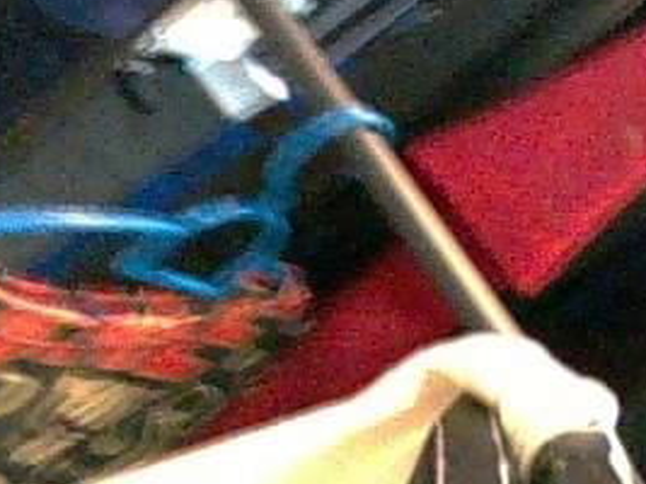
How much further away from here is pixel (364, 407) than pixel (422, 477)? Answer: Pixel (364, 407) is farther from the camera than pixel (422, 477) by 2.6 cm.
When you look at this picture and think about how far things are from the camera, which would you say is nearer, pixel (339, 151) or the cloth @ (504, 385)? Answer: Of pixel (339, 151) and the cloth @ (504, 385), nearest the camera position is the cloth @ (504, 385).
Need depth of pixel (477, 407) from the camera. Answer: The distance between the lens and pixel (477, 407) is 9.3 cm.
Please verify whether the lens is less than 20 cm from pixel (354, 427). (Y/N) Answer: Y
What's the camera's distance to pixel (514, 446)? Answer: Pixel (514, 446) appears at a camera distance of 9.0 cm.
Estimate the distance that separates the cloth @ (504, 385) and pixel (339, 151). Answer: The direct distance between the cloth @ (504, 385) and pixel (339, 151) works out to 27.5 cm.
